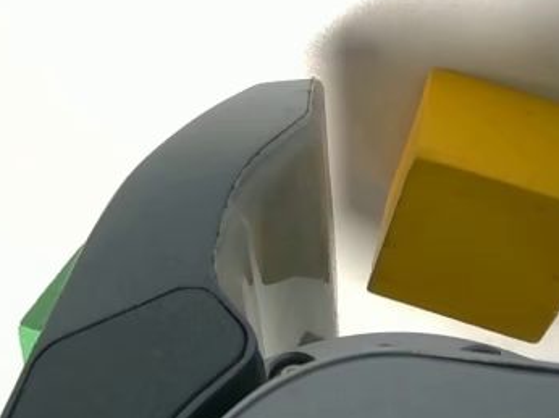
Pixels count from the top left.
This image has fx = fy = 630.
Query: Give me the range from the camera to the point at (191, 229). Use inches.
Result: Approx. 3.3 inches.
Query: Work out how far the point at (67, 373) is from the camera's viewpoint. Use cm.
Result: Approx. 7.1 centimeters.
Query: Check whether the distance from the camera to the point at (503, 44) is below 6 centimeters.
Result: No.
